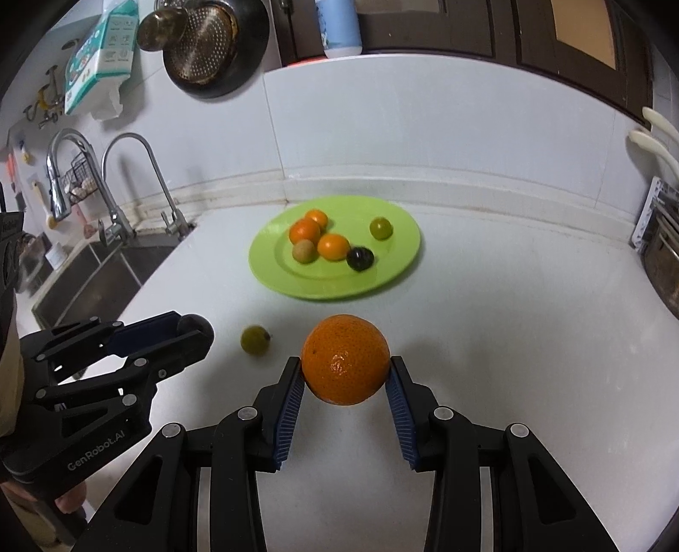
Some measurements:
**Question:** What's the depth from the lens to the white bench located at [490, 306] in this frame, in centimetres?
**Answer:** 24.4 cm.

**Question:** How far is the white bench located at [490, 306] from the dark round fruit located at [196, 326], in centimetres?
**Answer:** 26.7 cm.

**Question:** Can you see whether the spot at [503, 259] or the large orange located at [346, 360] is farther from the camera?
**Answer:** The spot at [503, 259].

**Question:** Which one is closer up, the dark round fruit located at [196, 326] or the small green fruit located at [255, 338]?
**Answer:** The dark round fruit.

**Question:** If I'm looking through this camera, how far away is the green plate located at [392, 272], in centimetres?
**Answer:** 27.2 cm.

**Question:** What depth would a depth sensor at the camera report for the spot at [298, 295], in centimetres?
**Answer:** 26.5 cm.

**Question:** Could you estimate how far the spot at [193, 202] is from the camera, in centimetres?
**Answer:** 53.0 cm.

